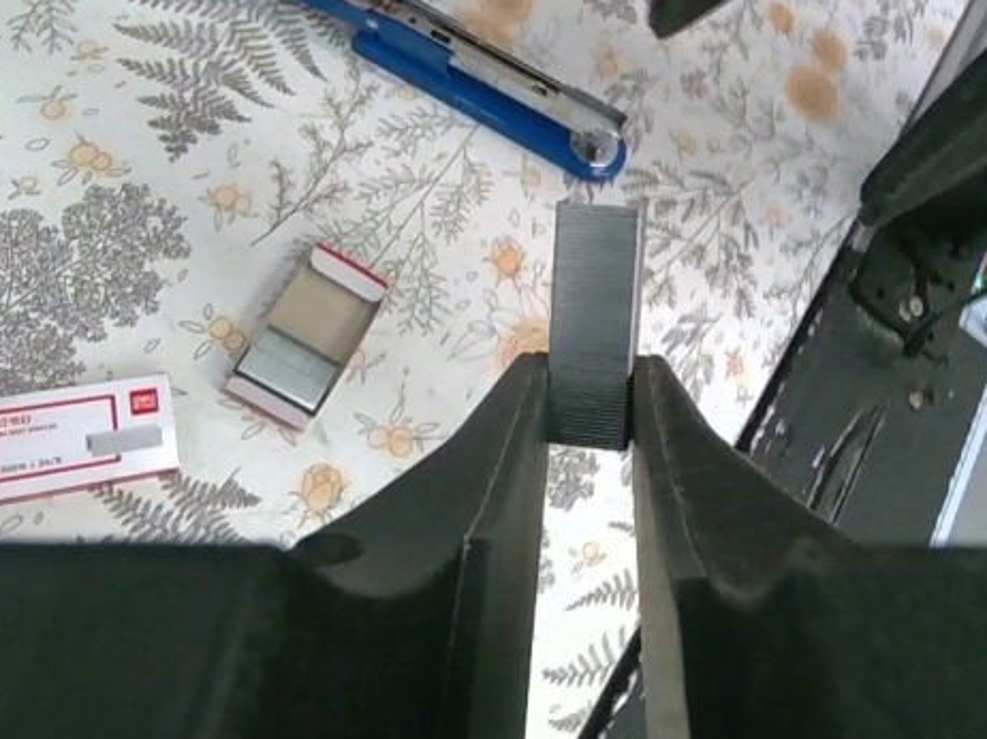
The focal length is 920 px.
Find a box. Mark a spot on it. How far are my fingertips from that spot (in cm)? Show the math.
Where the fingertips would meet: at (591, 360), depth ~ 14.9 cm
Box: at (82, 436), depth ~ 34.9 cm
Ahead = object depth - fingertip depth = 34.9 - 14.9 = 20.0 cm
Right of the fingertips ~ -19.8 cm
Down from the fingertips ~ 5.5 cm
Total distance = sqrt(ahead**2 + right**2 + down**2) = sqrt(20.0**2 + (-19.8)**2 + 5.5**2) = 28.7 cm
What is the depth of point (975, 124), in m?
0.13
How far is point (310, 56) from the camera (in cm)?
45.3
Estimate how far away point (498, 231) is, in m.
0.46
